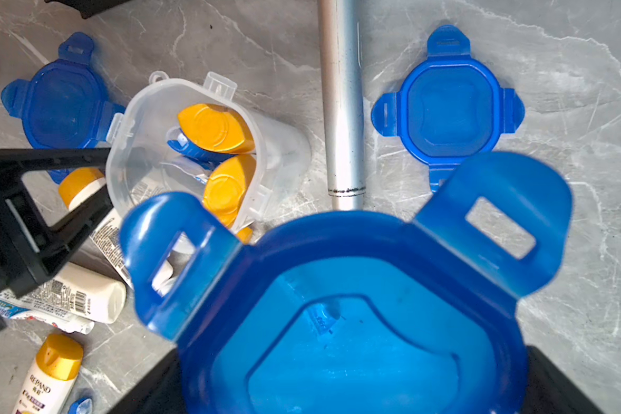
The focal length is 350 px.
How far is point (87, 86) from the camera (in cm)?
31.7
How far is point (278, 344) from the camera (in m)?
0.084
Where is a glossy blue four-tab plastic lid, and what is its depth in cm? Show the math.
Location: (64, 107)
Edges: (24, 132), (101, 78)
Size in the image = sqrt((101 - 24)^2 + (132 - 78)^2) = 94 px
Physical size ≈ 8.9 cm
Distance from the camera = focal length * physical size / size in the image = 350 * 8.9 / 94 = 33.1 cm
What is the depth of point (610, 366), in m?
0.293
